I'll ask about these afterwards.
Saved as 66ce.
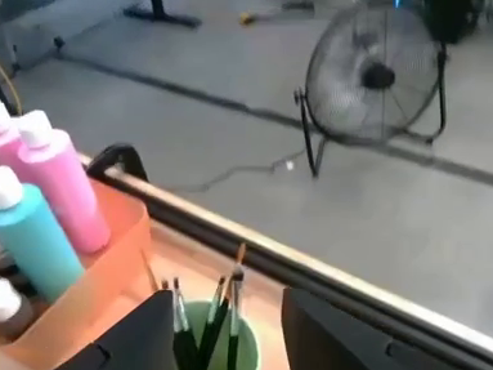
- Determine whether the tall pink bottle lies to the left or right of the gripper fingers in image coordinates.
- Left
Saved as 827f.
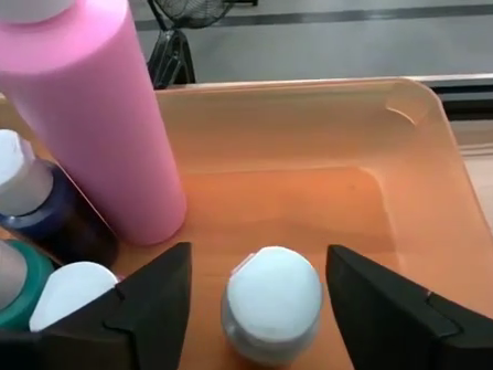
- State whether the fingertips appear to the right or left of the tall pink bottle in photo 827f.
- Right
